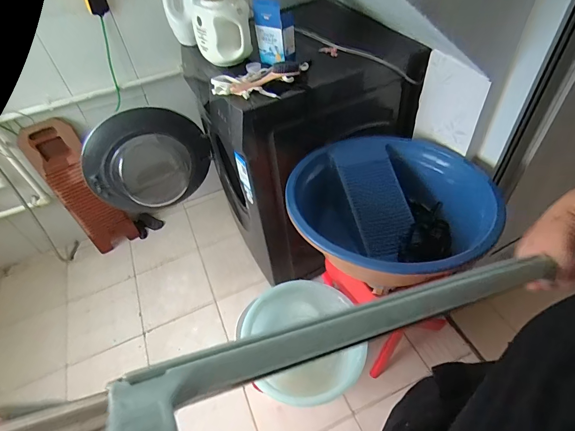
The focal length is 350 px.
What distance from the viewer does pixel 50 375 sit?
4.602 feet

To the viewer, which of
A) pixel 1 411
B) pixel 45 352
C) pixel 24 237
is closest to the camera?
pixel 1 411

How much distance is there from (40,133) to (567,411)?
171.0 cm

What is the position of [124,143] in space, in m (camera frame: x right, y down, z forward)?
(-0.601, -0.268, 1.303)

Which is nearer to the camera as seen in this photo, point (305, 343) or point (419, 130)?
point (305, 343)

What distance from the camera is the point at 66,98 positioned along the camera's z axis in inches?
53.94

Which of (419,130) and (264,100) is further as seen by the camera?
(419,130)

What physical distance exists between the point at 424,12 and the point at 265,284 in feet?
3.773

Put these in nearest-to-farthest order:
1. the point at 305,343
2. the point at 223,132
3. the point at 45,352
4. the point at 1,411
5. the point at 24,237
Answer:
the point at 305,343, the point at 223,132, the point at 1,411, the point at 45,352, the point at 24,237

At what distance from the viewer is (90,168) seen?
129.8cm

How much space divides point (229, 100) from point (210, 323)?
987 millimetres

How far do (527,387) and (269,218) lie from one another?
958 millimetres

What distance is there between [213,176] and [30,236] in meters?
0.913

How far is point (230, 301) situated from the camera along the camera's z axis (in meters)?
1.481

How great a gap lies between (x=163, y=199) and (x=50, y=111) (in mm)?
538

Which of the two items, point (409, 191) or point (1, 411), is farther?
point (1, 411)

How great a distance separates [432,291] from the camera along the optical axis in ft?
1.120

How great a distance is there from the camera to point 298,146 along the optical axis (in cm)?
109.9

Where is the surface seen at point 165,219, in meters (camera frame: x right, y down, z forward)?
(-0.642, 0.024, 1.858)

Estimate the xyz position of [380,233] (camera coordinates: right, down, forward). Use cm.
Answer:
(24.7, 4.7, 93.2)

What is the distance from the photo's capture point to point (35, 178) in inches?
58.47

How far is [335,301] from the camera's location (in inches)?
40.38

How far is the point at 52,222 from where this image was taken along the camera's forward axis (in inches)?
64.83
